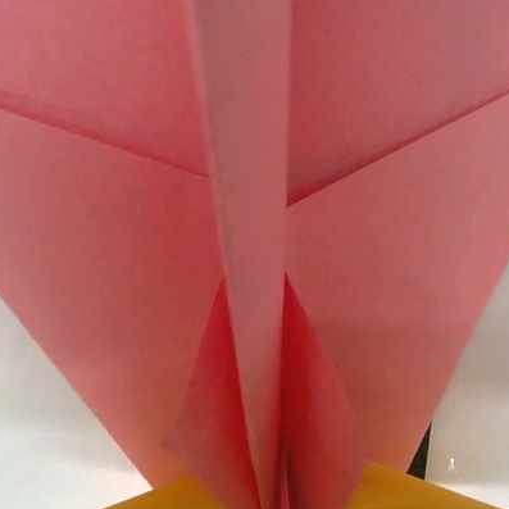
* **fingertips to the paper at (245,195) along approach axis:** 1.1 centimeters
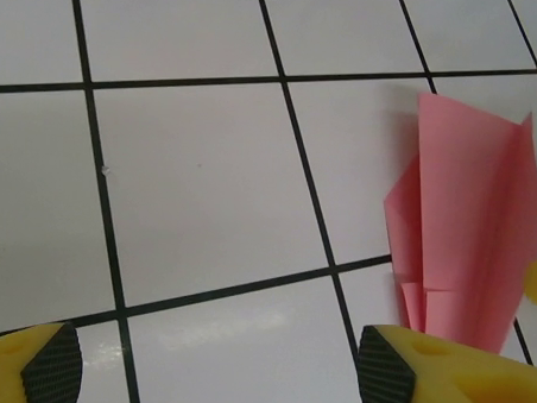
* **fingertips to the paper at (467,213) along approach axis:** 14.9 centimeters
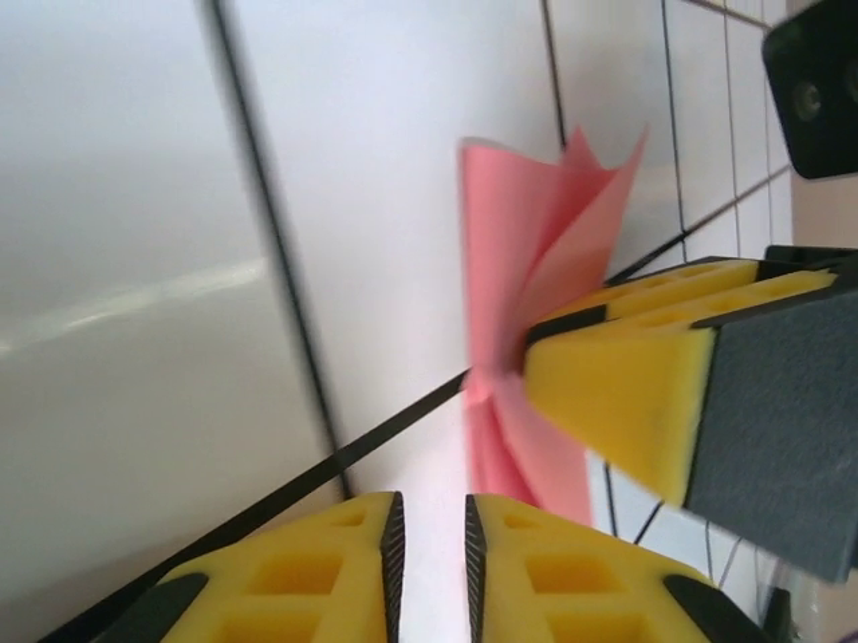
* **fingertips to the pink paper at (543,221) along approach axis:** 7.2 centimeters
